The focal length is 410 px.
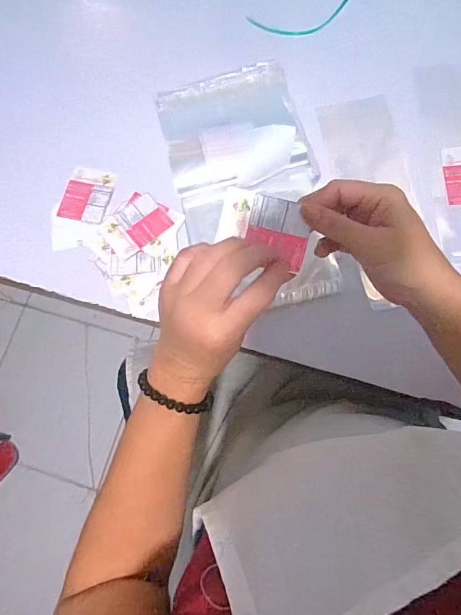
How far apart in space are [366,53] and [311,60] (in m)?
0.076

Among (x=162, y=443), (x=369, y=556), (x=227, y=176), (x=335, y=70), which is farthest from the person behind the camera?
(x=335, y=70)

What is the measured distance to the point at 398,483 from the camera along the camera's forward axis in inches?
10.36

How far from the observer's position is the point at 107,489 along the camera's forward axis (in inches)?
14.20

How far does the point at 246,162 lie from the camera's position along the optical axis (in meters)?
0.450

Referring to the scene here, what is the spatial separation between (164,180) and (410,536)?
0.425 metres

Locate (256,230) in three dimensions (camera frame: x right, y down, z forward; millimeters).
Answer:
(22, -64, 324)

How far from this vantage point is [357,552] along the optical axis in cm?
24.1

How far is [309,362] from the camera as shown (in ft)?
1.481

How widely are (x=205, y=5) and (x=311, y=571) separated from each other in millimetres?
659

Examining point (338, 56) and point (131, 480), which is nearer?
point (131, 480)

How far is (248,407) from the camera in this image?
57.4cm

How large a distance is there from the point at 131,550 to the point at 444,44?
661 mm

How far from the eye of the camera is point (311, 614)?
222 millimetres

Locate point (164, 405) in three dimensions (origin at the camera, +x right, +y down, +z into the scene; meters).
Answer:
(-0.051, 0.074, 0.342)

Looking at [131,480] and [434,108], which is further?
[434,108]

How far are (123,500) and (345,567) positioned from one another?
187 millimetres

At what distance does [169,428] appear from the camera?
0.345 m

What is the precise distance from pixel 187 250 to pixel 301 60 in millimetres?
374

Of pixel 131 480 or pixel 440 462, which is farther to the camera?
pixel 131 480

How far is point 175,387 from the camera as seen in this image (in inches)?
13.32

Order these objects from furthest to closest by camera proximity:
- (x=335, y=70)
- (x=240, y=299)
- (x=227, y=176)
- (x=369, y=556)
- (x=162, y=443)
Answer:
(x=335, y=70)
(x=227, y=176)
(x=162, y=443)
(x=240, y=299)
(x=369, y=556)

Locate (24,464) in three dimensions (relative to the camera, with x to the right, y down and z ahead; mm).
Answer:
(-583, 435, 1296)
